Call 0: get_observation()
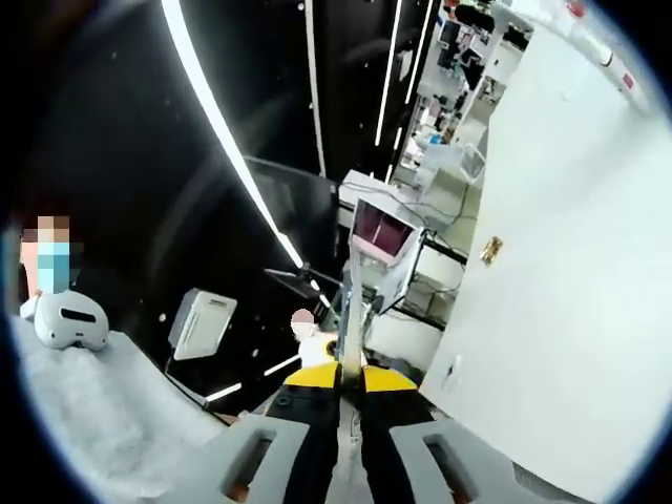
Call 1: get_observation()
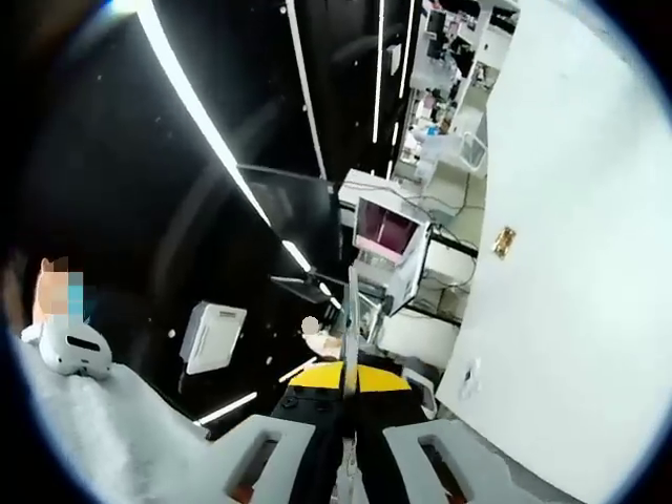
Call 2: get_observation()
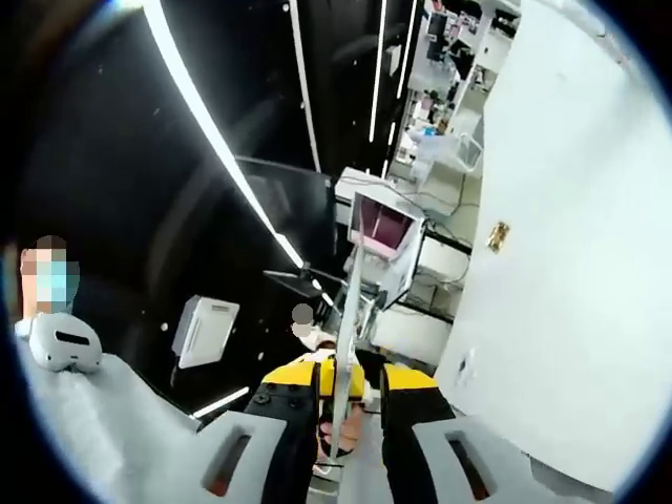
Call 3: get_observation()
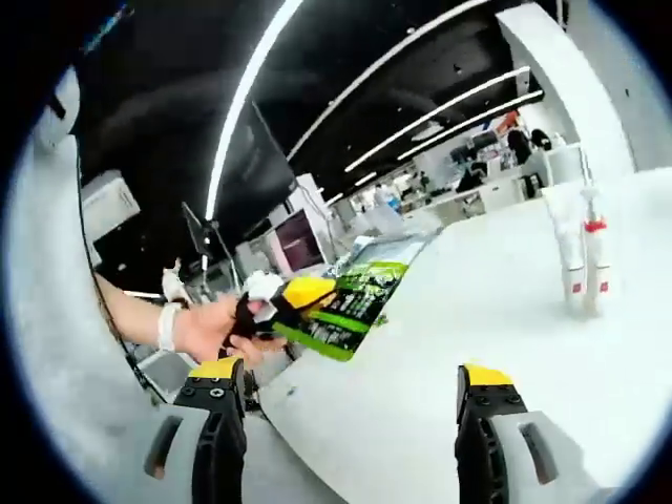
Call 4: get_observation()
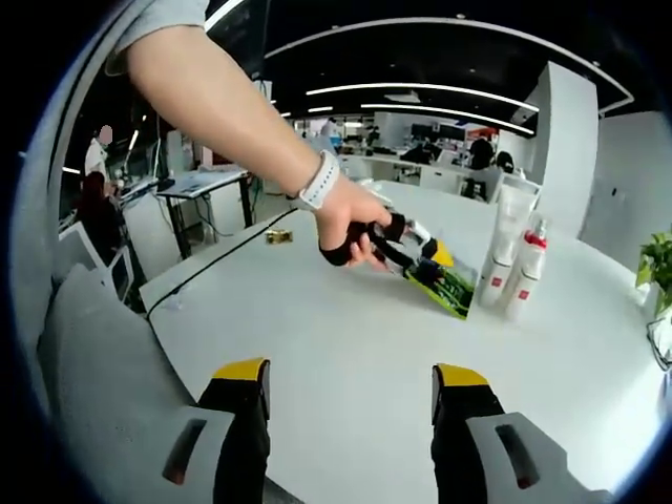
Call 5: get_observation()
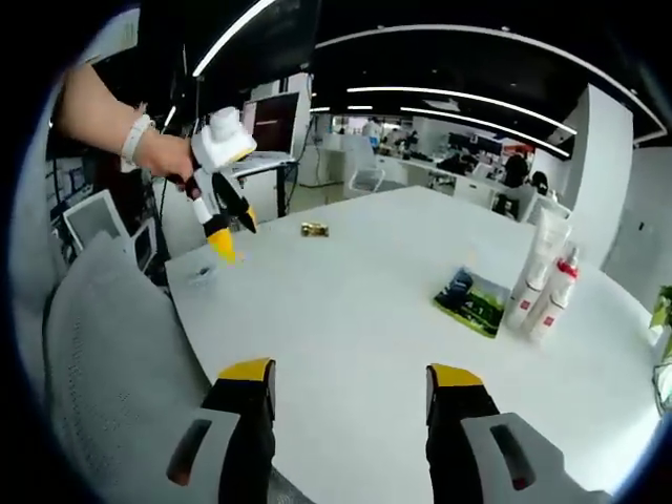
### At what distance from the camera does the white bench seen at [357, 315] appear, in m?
0.29

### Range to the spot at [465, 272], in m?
0.40

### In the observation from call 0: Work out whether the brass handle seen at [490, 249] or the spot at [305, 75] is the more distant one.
spot at [305, 75]

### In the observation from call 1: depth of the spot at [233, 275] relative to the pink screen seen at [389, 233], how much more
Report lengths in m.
1.88

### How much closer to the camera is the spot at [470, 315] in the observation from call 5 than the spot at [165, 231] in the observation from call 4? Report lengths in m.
0.87

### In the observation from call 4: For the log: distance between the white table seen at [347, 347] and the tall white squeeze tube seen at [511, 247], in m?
0.26

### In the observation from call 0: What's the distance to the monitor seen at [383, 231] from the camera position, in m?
0.81

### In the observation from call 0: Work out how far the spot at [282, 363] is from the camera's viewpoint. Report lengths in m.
4.68

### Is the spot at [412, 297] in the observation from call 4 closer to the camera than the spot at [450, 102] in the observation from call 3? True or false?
true

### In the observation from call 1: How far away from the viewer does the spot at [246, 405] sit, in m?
3.74

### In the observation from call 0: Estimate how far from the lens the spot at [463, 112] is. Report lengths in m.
1.82

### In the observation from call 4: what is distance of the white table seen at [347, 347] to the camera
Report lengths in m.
0.25

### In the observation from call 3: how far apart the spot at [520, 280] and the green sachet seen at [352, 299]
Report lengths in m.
0.39

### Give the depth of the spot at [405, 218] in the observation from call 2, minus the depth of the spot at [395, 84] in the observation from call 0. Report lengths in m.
-3.44

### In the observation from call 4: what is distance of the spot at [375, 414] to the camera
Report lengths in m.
0.17

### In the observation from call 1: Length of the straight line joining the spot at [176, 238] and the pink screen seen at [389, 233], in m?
2.04

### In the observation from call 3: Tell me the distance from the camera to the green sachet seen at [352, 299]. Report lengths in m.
0.17

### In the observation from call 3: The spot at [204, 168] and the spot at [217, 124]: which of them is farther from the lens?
spot at [204, 168]

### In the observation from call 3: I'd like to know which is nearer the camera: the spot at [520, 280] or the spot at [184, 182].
spot at [520, 280]

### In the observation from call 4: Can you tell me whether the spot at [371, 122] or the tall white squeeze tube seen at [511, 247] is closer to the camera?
tall white squeeze tube seen at [511, 247]

